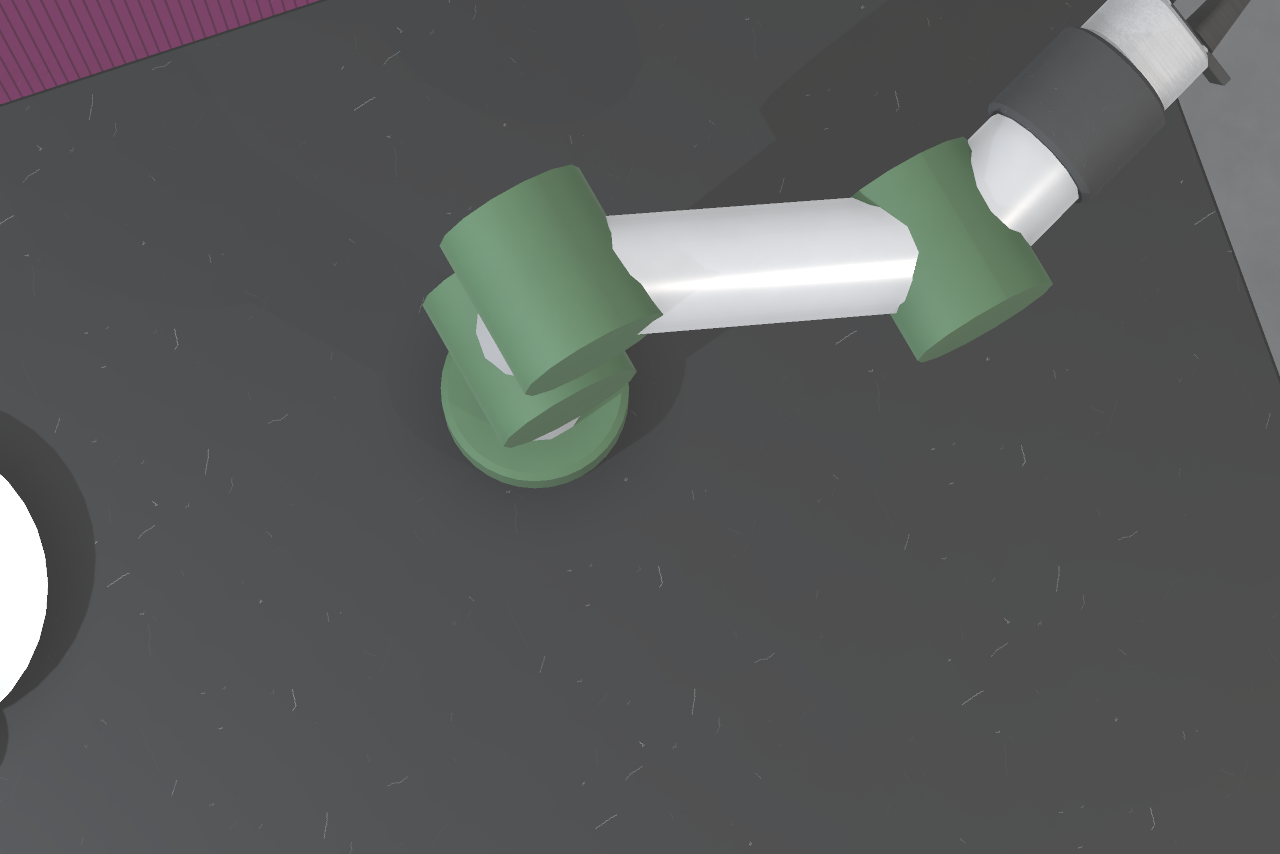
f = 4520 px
1. depth of the surface at (461, 38)
Answer in m. Leave out the unit.
2.63
2. Looking at this photo, what's the depth of the surface at (12, 625) in m? Leave out the unit.
2.56
3. Quick one: depth of the surface at (788, 234) in m? Leave out the unit.
2.30
4. Tell me if the surface at (701, 462) is nearer to the camera than 5 m. Return a boolean.
true
